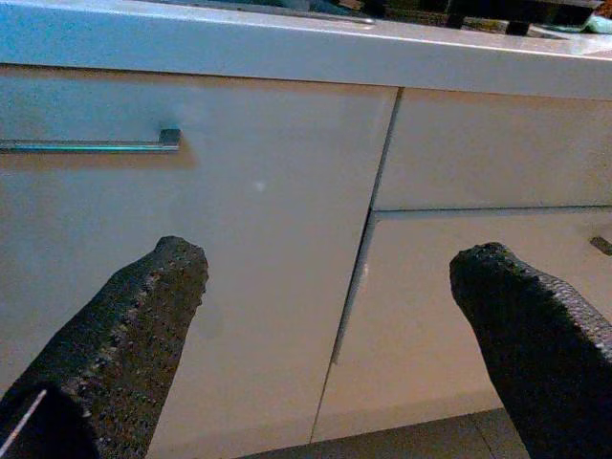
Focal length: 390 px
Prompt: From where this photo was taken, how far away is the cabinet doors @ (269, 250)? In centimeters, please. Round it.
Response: 41 centimeters

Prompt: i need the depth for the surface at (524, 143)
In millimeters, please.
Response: 403 millimeters

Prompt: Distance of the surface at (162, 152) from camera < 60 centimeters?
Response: yes

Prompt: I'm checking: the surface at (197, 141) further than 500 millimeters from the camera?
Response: no

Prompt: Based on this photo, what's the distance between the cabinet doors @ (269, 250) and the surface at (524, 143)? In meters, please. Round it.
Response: 0.29 meters

